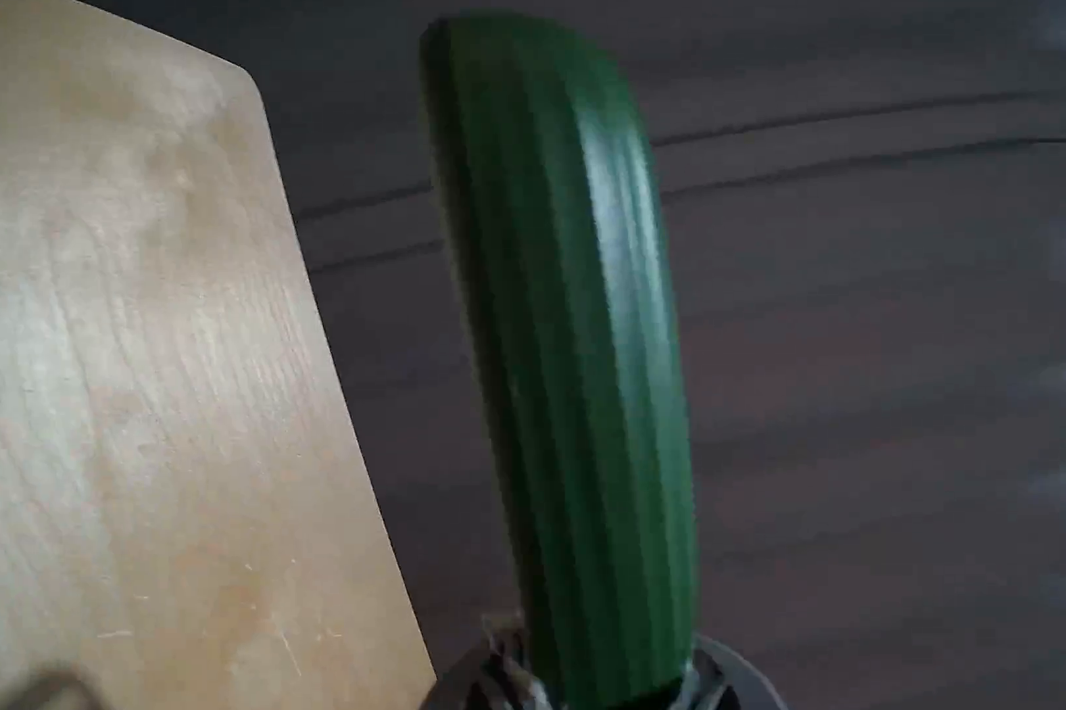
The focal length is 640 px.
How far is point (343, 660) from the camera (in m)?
0.336
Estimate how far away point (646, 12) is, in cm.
87.2
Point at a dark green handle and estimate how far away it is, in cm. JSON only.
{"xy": [537, 134], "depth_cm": 6.9}
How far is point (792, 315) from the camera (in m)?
1.049
